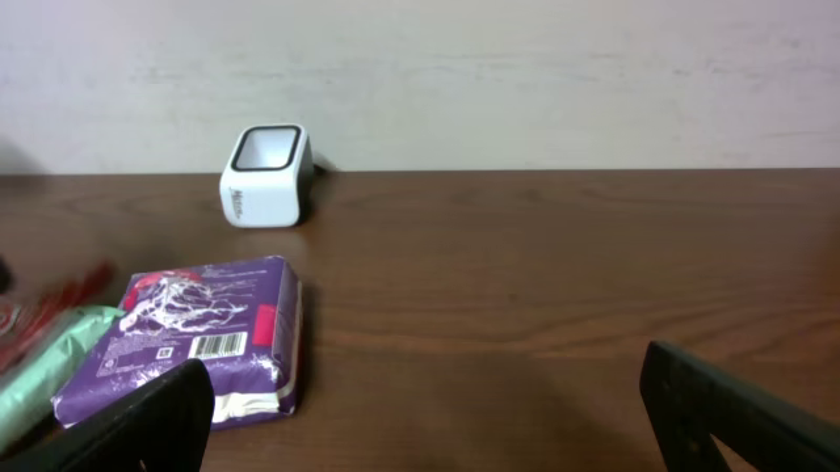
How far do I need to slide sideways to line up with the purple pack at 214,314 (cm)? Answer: 13.4 cm to the left
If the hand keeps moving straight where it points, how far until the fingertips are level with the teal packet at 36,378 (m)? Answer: About 0.137 m
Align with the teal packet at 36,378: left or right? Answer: Left
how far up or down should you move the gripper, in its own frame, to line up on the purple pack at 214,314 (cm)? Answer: 9.3 cm down
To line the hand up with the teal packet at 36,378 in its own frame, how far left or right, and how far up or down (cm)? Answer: 24.7 cm to the left, 12.8 cm down
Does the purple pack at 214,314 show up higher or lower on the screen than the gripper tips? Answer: Higher
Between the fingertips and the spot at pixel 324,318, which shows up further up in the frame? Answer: The spot at pixel 324,318
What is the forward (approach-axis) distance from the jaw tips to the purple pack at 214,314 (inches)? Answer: About 6.3 in
